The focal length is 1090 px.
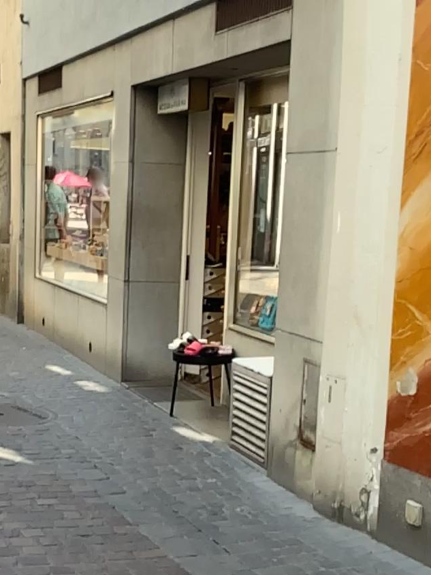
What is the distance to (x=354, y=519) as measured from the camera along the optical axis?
4.87 metres

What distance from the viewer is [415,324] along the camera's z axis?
4.37 meters

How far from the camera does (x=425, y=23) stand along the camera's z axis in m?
4.32

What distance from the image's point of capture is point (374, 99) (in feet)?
15.3

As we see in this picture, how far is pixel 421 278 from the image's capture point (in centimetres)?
436
